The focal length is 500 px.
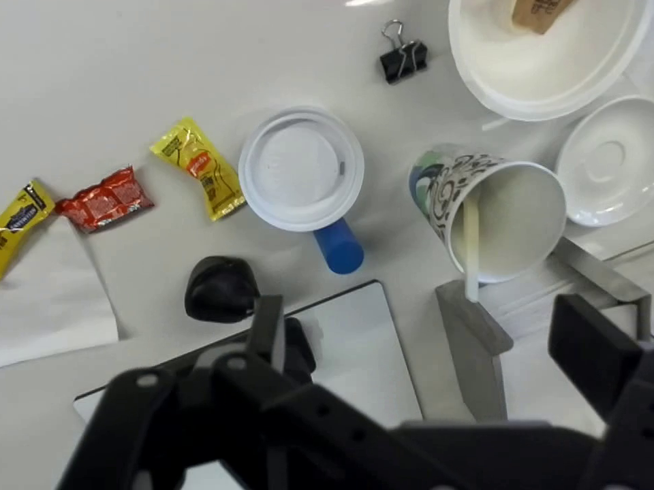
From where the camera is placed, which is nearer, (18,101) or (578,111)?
(18,101)

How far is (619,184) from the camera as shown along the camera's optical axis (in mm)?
472

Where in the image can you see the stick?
(471, 248)

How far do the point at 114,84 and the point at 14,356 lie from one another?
0.796 feet

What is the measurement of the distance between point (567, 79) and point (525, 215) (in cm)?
11.2

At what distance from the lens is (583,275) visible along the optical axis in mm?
451

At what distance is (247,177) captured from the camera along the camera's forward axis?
14.46 inches

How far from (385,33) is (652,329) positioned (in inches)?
13.53

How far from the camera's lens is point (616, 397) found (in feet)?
0.412

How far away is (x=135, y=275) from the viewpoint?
1.349ft

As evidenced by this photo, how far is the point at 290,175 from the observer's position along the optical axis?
382mm

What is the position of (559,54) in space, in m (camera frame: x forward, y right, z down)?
(0.396, 0.184, -0.151)

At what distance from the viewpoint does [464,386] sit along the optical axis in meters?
0.526

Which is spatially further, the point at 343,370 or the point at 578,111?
the point at 343,370

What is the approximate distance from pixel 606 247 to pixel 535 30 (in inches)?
9.56

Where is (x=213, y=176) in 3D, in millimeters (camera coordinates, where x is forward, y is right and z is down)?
(382, -87, -52)

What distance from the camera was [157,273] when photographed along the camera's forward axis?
1.360 feet

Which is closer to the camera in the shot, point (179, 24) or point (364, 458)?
point (364, 458)
